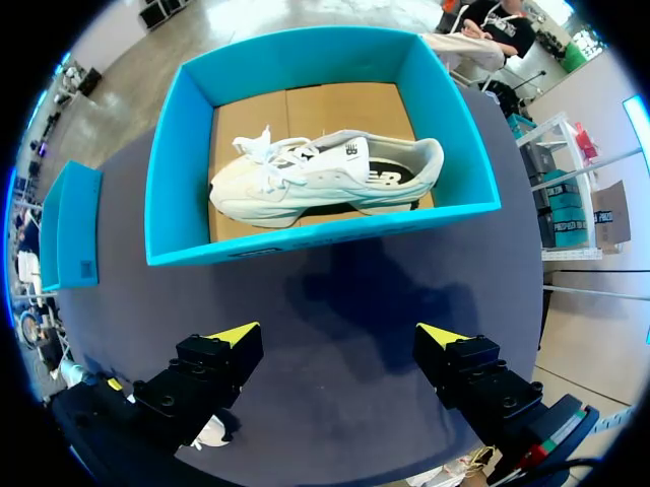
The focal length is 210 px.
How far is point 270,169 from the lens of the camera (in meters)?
0.208

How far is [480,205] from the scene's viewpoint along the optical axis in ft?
0.577

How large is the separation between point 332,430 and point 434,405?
7.85 inches

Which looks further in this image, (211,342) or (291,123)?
(291,123)

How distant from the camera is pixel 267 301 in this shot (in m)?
0.293

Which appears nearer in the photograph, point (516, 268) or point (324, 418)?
point (324, 418)

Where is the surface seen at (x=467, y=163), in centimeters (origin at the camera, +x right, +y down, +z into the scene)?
(15.7, -10.5, 21.2)

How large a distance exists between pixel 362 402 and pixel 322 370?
0.317 ft

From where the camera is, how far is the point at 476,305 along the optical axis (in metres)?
0.314

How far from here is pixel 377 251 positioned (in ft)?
1.005

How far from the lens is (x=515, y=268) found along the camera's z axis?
1.063 ft

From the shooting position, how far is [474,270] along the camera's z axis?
0.316 m

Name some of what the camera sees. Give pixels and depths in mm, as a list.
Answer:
- boxed shoe [325, 178]: 199 mm

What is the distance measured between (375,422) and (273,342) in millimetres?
244

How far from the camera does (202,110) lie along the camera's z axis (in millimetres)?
253

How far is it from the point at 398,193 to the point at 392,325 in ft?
0.641

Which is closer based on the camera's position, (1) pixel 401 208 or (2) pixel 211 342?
(2) pixel 211 342

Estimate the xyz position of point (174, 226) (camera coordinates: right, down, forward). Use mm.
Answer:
(-198, -27, 200)
